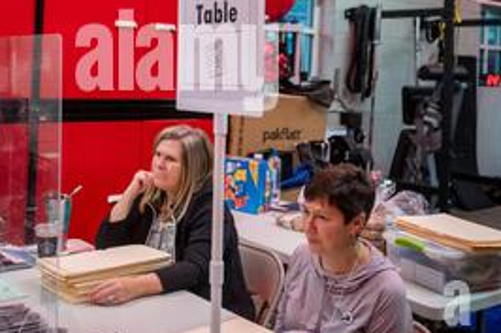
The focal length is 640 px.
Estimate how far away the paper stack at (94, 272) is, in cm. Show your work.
Edge pixels: (40, 278), (171, 262)
Real size: about 36.1 cm
Size in the image = sqrt((171 - 40)^2 + (278 - 262)^2) = 132 px
Distance = focal length * real size / size in the image = 640 * 36.1 / 132 = 175.0 cm
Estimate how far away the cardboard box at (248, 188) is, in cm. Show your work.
Edge pixels: (248, 157), (248, 213)
Real size: about 26.7 cm
Size in the image = 213 - 157 = 56 px
Distance = focal length * real size / size in the image = 640 * 26.7 / 56 = 305.1 cm
